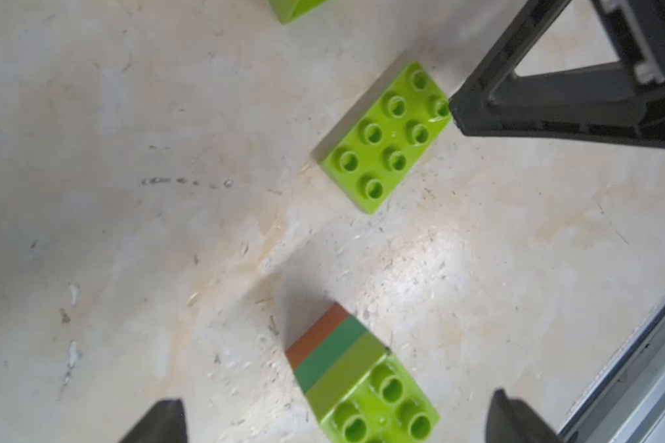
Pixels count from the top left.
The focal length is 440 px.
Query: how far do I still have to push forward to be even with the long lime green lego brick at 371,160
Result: About 4.3 in
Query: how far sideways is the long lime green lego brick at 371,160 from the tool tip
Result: Right 0.8 in
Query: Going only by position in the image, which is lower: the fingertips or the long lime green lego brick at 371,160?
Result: The fingertips
